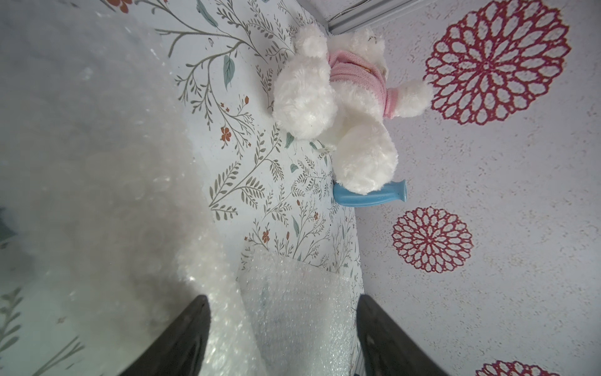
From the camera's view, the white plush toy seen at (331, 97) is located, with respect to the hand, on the right.
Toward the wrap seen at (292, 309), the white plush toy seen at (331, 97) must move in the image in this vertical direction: down.
